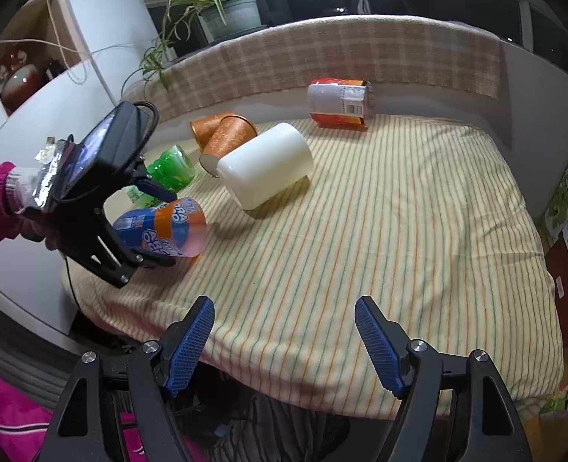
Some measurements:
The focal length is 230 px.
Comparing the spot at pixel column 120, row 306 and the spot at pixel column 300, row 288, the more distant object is the spot at pixel column 120, row 306.
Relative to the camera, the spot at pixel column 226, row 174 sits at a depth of 23 centimeters.
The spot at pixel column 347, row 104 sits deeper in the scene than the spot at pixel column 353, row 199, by 5 centimeters.
